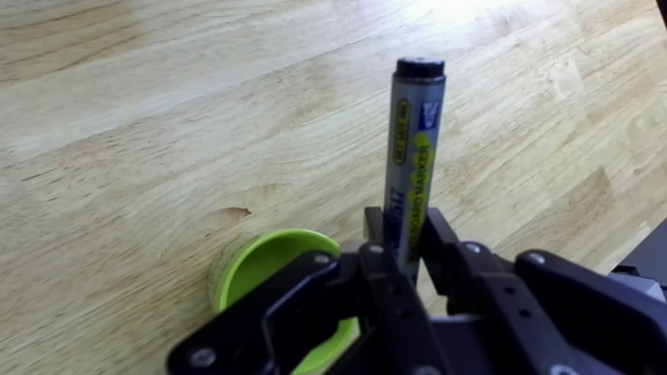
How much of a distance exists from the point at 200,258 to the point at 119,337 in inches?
2.96

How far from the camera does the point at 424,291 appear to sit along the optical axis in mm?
374

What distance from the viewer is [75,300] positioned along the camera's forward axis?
10.32 inches

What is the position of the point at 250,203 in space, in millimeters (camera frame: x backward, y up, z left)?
(-315, -11, 70)

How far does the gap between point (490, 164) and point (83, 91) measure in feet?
1.26

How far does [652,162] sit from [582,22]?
0.22 meters

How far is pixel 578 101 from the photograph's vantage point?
0.49 metres

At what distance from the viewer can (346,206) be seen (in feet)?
1.15

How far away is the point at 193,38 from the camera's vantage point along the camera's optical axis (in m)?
0.31

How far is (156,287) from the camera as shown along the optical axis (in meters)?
0.28

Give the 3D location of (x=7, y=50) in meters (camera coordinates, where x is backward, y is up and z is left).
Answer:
(-0.261, 0.095, 0.224)

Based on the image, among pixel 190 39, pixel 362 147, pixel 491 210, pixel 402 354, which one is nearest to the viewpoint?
pixel 402 354

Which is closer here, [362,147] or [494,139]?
[362,147]

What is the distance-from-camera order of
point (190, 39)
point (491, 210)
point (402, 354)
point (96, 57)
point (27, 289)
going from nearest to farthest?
1. point (402, 354)
2. point (27, 289)
3. point (96, 57)
4. point (190, 39)
5. point (491, 210)

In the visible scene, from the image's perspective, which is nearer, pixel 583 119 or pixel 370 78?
pixel 370 78

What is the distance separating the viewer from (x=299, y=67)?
13.54 inches

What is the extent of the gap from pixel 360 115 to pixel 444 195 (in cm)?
12.1

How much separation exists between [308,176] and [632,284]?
2.564ft

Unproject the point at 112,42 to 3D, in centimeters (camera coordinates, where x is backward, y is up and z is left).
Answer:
(-28.7, 11.1, 16.7)

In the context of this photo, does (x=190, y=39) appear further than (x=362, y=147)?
No

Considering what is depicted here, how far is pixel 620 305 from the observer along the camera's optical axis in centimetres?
9.8

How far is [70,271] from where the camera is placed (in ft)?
0.86

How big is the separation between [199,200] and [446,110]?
26.4cm
